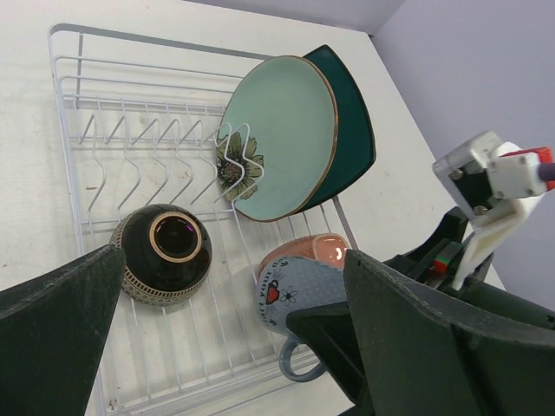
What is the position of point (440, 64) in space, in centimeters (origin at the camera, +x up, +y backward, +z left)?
(31.6, -86.0, -35.8)

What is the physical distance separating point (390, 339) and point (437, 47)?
91.3 centimetres

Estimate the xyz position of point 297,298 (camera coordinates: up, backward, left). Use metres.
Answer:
(-0.069, -0.288, -0.015)

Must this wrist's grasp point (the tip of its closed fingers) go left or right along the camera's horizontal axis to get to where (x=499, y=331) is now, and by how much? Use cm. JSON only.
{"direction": "right", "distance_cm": 5.9}

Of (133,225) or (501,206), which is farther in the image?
(133,225)

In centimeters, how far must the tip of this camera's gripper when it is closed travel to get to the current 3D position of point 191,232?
23.7

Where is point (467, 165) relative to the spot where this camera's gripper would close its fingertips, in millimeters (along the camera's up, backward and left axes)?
(39, -39, -109)

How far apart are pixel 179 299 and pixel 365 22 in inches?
32.19

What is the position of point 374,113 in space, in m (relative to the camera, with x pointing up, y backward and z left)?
(0.195, -0.801, -0.199)

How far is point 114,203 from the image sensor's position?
17.15 inches

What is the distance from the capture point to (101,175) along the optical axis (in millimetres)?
441

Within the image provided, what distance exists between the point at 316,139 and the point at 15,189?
33.5 cm

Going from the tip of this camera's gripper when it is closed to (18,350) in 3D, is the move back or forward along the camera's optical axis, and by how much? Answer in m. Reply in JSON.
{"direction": "back", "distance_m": 0.071}

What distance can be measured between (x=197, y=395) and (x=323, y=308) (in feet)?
0.727

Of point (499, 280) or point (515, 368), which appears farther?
point (499, 280)

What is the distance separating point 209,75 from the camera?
604 mm

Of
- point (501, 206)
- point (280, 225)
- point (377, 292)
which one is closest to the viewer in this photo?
point (377, 292)

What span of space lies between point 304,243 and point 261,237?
12.8 cm

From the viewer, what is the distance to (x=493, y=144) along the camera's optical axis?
190mm

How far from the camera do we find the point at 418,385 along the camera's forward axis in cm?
8.6

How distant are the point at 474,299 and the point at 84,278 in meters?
0.201

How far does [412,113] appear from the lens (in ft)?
3.037

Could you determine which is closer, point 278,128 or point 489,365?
point 489,365

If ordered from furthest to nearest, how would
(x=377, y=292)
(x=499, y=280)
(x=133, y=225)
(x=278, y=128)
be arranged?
(x=499, y=280), (x=278, y=128), (x=133, y=225), (x=377, y=292)

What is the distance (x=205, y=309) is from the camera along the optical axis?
0.440 m

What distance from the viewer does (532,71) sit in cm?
73.2

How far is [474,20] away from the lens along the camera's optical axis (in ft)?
2.611
